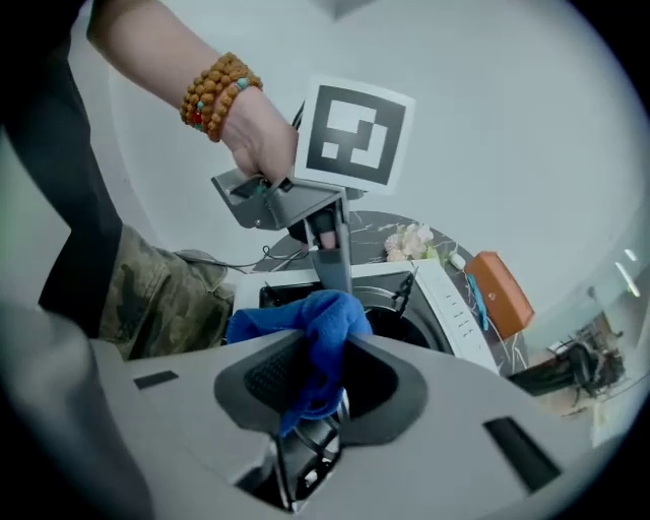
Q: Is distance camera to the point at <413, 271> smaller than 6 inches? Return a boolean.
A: False
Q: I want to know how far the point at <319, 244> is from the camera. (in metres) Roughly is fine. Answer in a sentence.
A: The point at <319, 244> sits 0.13 metres from the camera.
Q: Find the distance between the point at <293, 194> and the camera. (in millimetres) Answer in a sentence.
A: The z-distance from the camera to the point at <293, 194> is 94 millimetres.
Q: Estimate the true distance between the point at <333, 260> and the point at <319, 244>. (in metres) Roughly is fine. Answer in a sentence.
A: The segment joining the point at <333, 260> and the point at <319, 244> has a length of 0.02 metres.
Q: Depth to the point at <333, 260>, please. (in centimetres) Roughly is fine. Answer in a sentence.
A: Seen from the camera, the point at <333, 260> lies at a depth of 13 centimetres.
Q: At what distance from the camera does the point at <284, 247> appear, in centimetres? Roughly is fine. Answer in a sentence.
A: The distance between the lens and the point at <284, 247> is 32 centimetres.
